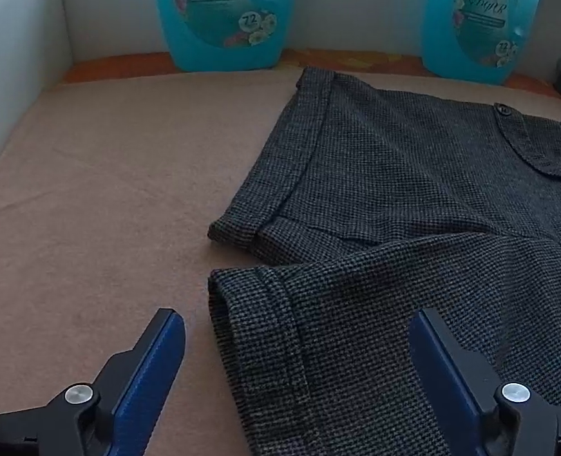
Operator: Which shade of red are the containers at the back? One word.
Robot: Turquoise
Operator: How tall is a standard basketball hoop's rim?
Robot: 10 feet (about 3.05 m)
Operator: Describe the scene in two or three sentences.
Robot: A dark grey garment with a fine checked pattern lies on a flat tan surface, with two gripper fingers reaching in from the bottom. Behind it stand two turquoise containers with floral labels, near an orange strip along the back.
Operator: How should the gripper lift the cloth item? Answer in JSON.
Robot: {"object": "garment", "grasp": "pinch a thick folded edge between the fingers", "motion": "lift slowly so it doesn't bunch up or slip"}
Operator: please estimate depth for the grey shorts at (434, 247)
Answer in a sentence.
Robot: It's 22.6 cm away.
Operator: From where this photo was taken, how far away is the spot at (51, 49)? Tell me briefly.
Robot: Roughly 41.4 cm.
